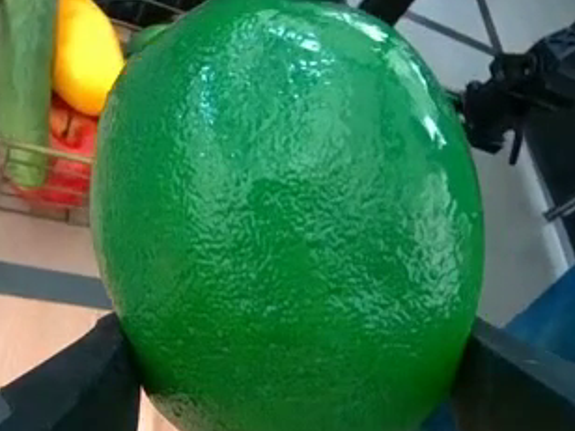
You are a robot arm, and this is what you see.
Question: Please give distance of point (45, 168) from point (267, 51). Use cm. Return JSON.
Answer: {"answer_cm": 34.7}

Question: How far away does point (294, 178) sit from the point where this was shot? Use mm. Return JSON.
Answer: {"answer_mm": 81}

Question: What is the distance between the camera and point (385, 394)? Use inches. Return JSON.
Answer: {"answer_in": 3.5}

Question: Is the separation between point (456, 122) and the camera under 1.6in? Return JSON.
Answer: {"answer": false}

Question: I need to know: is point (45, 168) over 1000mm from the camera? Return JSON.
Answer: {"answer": false}

